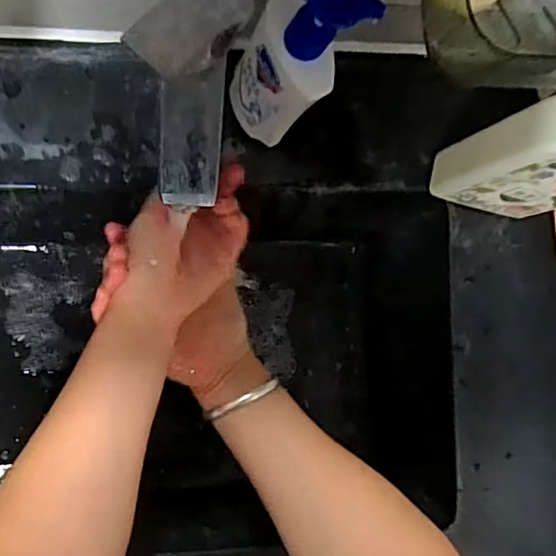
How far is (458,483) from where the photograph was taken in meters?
0.566

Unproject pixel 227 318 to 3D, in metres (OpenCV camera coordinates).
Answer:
(-0.042, 0.032, 0.424)

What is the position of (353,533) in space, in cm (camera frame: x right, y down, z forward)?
(4.2, 16.0, 35.2)

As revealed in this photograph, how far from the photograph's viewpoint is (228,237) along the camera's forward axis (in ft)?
1.374

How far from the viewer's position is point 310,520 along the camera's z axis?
0.365 m

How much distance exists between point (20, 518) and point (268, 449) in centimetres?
17.7

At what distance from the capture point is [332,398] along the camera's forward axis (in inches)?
25.49

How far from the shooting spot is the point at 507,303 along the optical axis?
23.38 inches

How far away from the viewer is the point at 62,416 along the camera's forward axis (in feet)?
1.035

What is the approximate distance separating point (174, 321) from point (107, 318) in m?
0.047

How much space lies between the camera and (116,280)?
373 millimetres

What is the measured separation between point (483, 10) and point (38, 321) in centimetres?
45.1

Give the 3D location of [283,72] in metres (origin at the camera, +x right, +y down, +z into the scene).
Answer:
(-0.003, -0.142, 0.427)

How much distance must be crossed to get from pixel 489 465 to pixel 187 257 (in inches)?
14.55

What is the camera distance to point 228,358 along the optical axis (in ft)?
1.381

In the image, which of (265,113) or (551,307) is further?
(551,307)

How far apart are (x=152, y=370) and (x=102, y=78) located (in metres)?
0.270

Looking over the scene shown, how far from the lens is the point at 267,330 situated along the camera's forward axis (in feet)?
2.075

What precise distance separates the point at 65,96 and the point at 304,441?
34.3 centimetres
